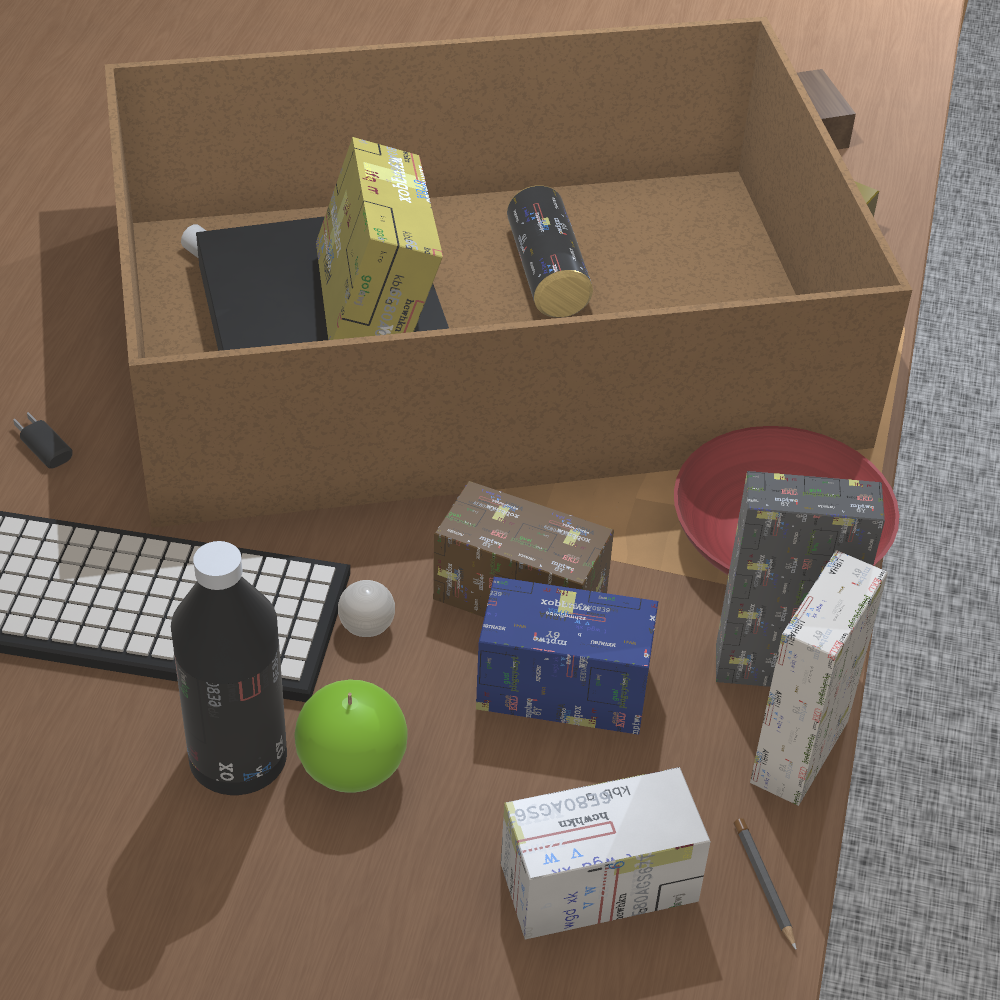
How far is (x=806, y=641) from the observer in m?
1.222

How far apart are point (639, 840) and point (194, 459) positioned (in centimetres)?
47.1

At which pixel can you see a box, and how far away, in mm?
(514, 548), 1393 mm

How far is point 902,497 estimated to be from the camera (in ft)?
8.234

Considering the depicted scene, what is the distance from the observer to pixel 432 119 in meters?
1.746

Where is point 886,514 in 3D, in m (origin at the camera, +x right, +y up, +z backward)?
(0.304, -0.011, -1.492)

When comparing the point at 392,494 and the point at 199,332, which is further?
the point at 199,332

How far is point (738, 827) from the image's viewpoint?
1308 mm

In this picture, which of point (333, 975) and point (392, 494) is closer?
point (333, 975)

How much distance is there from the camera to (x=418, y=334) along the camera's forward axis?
1412 millimetres

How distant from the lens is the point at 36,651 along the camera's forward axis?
4.564ft

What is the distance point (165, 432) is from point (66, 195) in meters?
0.466

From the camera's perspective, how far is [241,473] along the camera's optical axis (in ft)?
4.835

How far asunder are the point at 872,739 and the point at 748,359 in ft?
2.846

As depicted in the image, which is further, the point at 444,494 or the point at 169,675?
the point at 444,494

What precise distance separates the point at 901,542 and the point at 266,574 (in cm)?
122.3

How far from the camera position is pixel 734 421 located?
5.040 feet

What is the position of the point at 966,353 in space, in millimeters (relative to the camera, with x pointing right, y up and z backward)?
(669, 210, -2720)
